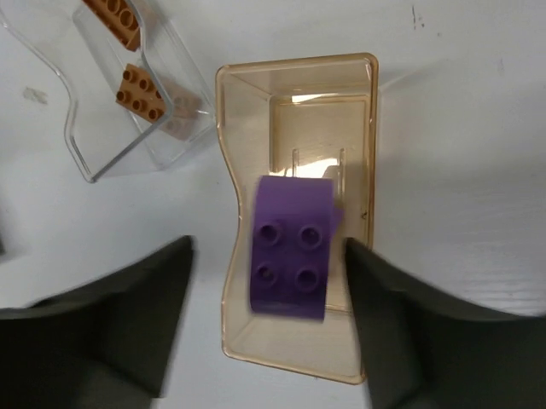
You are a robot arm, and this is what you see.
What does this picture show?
A purple toy brick is between two dark gripper fingers above a see-through amber bin on a pale surface, with a clear bin holding orange-brown bricks nearby.
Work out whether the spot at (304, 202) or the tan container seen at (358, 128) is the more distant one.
The tan container seen at (358, 128)
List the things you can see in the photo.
Purple toy brick, orange-brown toy bricks, amber bin, clear bin, dark gripper fingers, pale surface
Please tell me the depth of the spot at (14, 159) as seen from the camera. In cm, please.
32 centimetres
